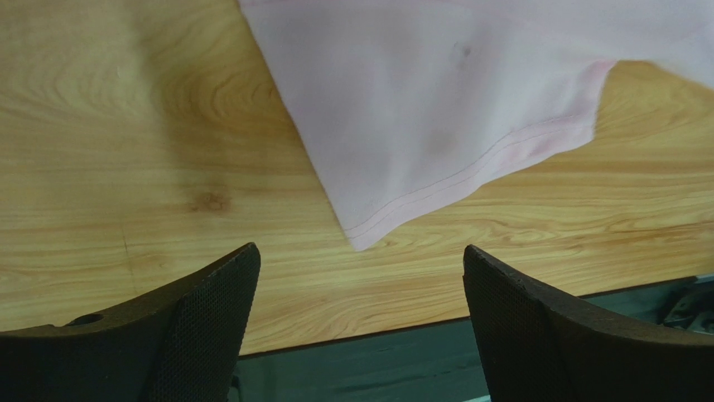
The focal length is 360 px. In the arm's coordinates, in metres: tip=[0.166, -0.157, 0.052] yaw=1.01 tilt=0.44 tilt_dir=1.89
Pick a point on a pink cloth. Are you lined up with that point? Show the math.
Pink cloth: at (439, 90)
Going straight down, the gripper lands at: (335, 195)
Error right in the image ≈ 0.053 m
Error up in the image ≈ 0.051 m
Image right, in the arm's axes = (cos(yaw), sin(yaw)) = (cos(1.01), sin(1.01)) = (0.532, 0.847)
Image up, in the arm's axes = (-sin(yaw), cos(yaw)) = (-0.847, 0.532)
Move = error right × image right + error up × image up = 0.053 × (0.532, 0.847) + 0.051 × (-0.847, 0.532) = (-0.015, 0.072) m
Goal = tip + move = (0.166, -0.157) + (-0.015, 0.072) = (0.151, -0.085) m
Distance to move = √((-0.015)² + 0.072²) = 0.074 m
Lined up (within 0.02 m)? 0.074 ≥ 0.02, so no
